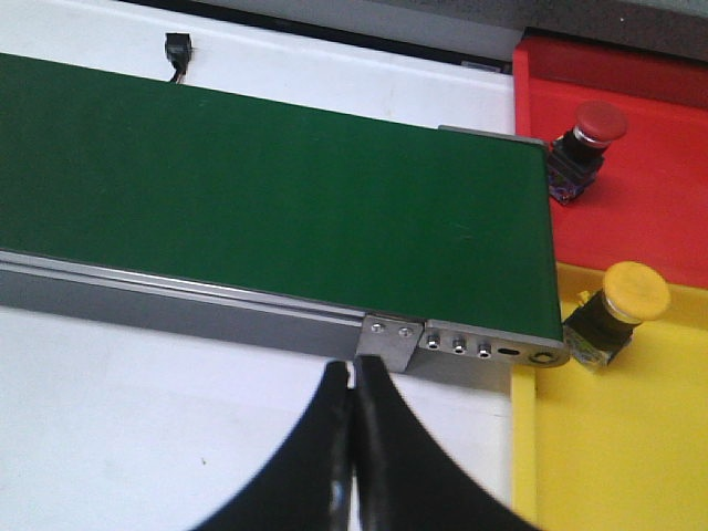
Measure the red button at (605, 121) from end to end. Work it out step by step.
Real size ≈ 3.6 cm
Edge pixels: (576, 121), (626, 121)
Size in pixels = 626 - 576 = 50 px
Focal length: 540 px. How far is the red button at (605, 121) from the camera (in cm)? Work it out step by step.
Distance = focal length · real size / size in pixels = 540 · 3.6 / 50 = 38.9 cm
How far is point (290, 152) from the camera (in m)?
0.351
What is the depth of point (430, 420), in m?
0.334
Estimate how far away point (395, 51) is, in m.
0.533
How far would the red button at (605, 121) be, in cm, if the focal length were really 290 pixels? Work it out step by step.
Distance = focal length · real size / size in pixels = 290 · 3.6 / 50 = 20.9 cm
